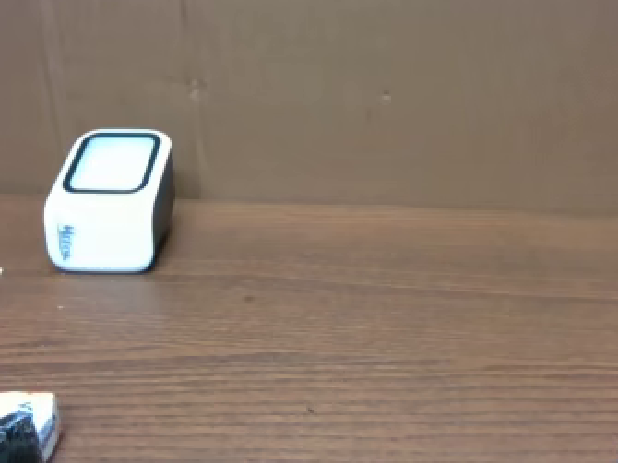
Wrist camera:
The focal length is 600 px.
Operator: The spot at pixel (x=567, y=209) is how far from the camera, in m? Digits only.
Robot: 0.625
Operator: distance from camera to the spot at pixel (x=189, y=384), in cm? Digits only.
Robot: 38.1
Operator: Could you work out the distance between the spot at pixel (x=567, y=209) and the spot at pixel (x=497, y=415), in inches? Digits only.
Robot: 13.4
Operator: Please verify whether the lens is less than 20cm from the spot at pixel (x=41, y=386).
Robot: no
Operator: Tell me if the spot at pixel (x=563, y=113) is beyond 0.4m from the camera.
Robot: yes
